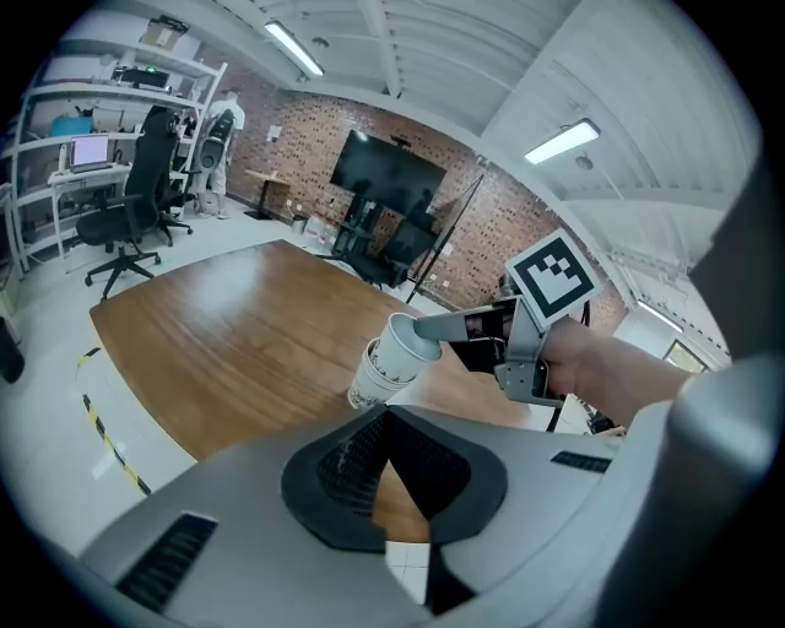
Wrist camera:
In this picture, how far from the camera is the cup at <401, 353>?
approximately 17.7 centimetres
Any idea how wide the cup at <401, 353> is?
approximately 5.6 centimetres
